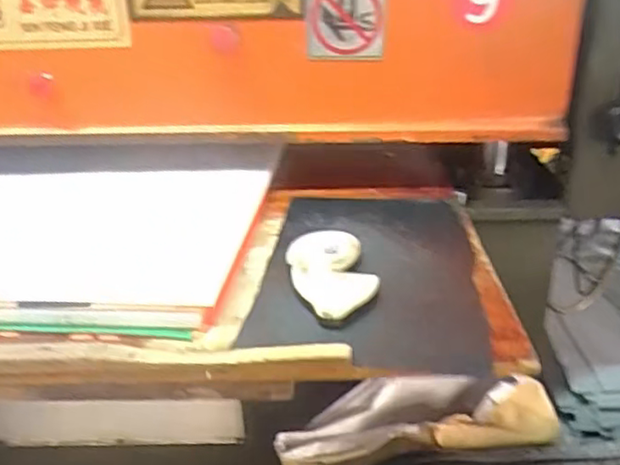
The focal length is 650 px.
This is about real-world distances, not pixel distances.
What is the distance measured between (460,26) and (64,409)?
111.5 cm

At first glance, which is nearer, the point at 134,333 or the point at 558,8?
the point at 134,333

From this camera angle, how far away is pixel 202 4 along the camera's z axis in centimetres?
102.4

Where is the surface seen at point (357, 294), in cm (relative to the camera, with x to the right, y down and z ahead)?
(6.0, 7.9, 80.9)

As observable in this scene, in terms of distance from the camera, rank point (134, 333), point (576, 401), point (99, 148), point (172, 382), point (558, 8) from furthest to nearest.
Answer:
point (576, 401)
point (99, 148)
point (558, 8)
point (134, 333)
point (172, 382)

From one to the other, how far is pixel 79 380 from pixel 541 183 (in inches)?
32.46

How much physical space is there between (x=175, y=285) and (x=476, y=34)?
716 millimetres

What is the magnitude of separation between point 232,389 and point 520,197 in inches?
27.20

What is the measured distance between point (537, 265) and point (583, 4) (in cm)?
49.2

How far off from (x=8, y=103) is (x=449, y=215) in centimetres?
75.0

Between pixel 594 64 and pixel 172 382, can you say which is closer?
pixel 172 382

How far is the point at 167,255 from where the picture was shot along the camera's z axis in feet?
4.086

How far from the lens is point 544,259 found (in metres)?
1.267

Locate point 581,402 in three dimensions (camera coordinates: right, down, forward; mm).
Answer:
(600, 375, 1389)

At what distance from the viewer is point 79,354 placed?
71.1 cm

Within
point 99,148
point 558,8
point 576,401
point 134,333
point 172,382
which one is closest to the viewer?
point 172,382

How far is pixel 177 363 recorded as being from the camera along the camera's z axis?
2.323ft

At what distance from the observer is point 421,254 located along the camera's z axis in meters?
0.933

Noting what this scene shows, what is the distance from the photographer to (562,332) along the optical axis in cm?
140.4

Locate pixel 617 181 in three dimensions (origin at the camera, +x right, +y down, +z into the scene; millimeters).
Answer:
(537, -89, 1116)

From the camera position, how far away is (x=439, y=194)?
3.808 ft

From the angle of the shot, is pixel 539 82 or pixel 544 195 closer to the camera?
pixel 544 195

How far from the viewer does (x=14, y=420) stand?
1.427 meters
